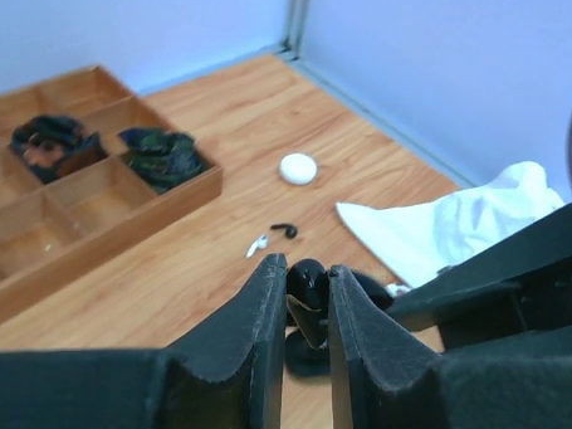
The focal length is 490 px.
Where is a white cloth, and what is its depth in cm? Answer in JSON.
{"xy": [420, 238], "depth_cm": 62.4}
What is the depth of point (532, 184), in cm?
58.8
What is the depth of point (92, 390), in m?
0.032
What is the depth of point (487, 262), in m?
0.213
